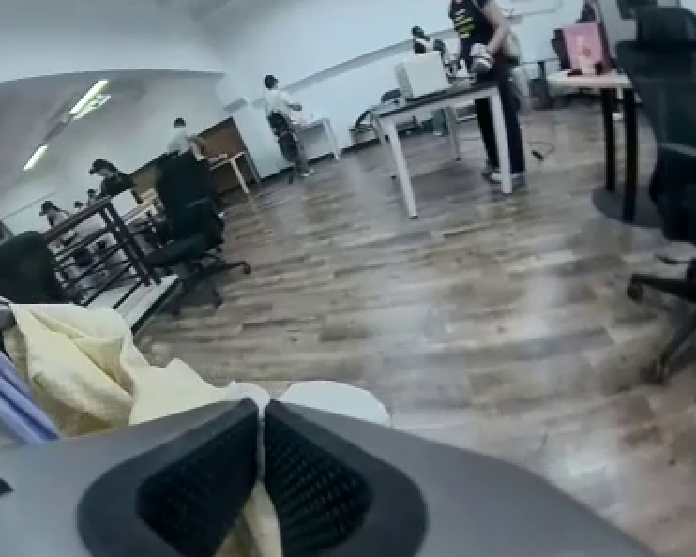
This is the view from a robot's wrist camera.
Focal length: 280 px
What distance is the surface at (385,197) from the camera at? About 2509 millimeters
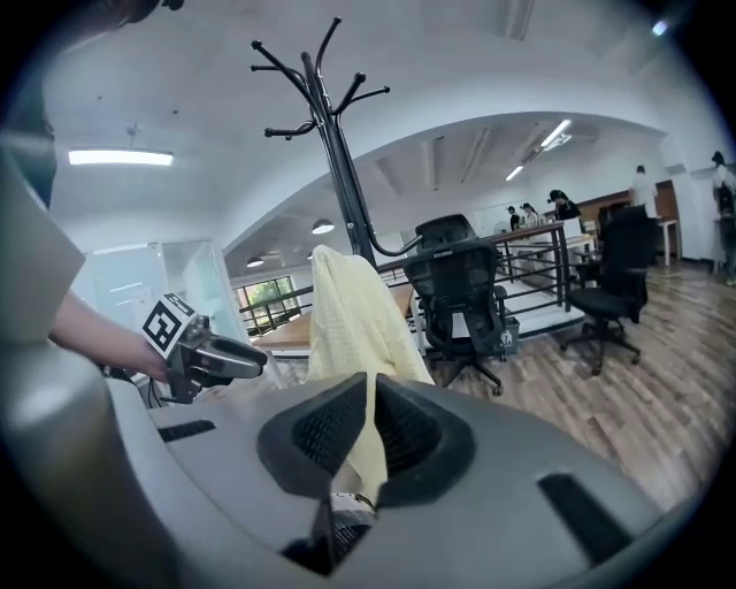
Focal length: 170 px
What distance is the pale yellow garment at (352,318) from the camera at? About 213 millimeters
